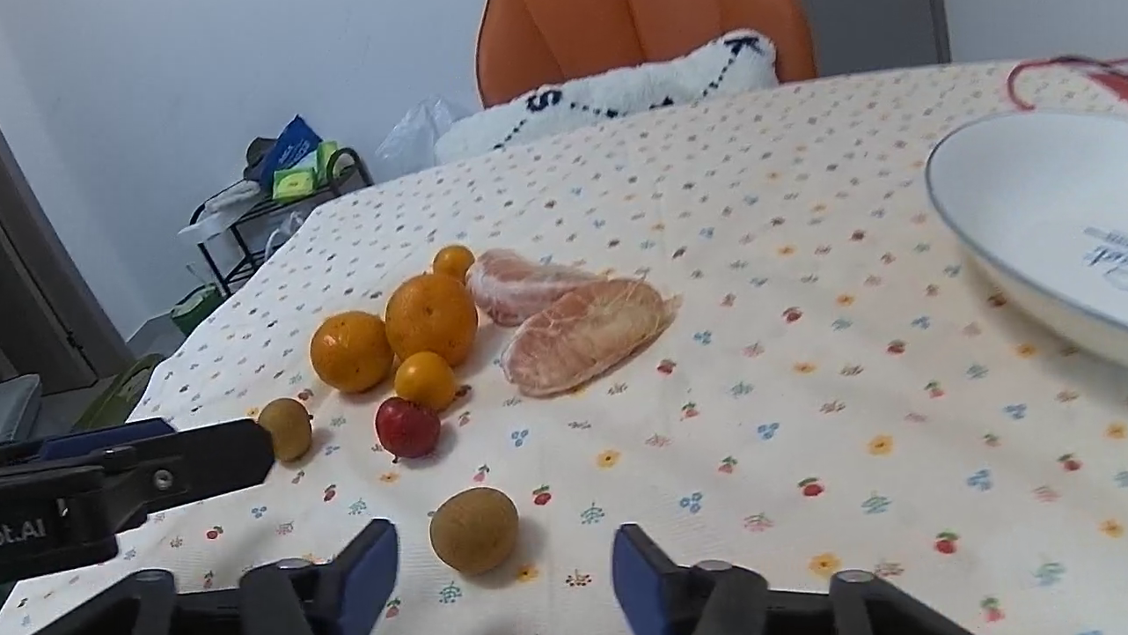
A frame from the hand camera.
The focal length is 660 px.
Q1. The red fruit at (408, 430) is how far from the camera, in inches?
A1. 9.7 in.

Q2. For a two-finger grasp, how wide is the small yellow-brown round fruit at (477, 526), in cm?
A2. 2.8 cm.

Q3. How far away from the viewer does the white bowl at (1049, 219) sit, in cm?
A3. 21.8 cm.

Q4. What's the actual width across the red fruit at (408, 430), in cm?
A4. 2.5 cm.

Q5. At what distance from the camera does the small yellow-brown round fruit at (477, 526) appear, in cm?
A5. 19.1 cm.

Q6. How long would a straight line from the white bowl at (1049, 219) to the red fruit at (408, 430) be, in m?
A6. 0.303 m.

